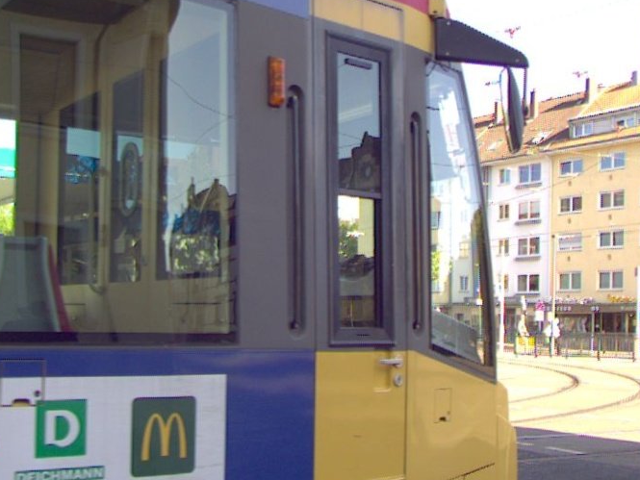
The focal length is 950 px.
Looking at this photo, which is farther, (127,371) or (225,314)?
(225,314)

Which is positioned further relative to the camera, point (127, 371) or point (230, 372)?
point (230, 372)

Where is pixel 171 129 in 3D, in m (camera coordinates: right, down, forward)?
(-0.55, -0.39, 3.47)

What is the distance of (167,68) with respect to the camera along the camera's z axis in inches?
137

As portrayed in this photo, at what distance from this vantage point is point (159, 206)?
135 inches

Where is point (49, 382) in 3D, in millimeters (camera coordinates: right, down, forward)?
(-904, 455, 3049)

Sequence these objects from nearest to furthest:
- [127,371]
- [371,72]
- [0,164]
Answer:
[127,371], [371,72], [0,164]

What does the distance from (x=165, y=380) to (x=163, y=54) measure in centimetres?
116

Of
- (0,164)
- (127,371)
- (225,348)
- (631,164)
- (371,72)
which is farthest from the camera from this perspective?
(631,164)

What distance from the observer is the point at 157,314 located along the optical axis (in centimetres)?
337

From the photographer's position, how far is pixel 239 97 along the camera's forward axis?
12.2 ft

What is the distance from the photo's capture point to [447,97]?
13.5ft

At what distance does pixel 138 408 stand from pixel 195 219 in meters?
0.74

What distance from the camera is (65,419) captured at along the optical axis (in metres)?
3.07

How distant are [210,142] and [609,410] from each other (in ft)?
39.1

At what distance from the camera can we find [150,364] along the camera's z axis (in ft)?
10.9

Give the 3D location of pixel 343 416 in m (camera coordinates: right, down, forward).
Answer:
(0.09, 0.72, 4.00)

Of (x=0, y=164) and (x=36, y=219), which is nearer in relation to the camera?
(x=36, y=219)

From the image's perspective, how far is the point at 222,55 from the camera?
369 cm

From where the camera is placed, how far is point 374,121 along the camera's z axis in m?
4.70

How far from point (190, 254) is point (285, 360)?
605mm

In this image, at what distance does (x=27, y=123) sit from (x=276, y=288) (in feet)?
5.25

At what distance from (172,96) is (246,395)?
113cm
